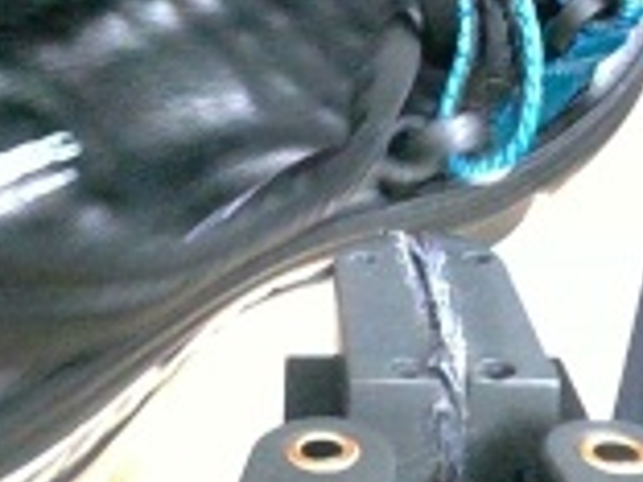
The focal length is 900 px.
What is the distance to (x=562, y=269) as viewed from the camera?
0.622ft

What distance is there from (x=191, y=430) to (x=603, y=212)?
0.10m

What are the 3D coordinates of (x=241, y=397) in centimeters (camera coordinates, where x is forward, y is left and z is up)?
(16.2, 1.4, -2.8)

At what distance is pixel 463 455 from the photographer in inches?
3.22

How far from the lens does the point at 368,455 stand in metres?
0.07

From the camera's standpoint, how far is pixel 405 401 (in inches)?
3.22

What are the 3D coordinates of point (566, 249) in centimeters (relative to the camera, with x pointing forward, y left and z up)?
(19.2, -5.3, -0.2)

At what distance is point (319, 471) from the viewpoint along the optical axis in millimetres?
70

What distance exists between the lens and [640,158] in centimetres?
21.0

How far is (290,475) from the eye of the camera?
0.07 metres

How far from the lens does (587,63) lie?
16.7 centimetres
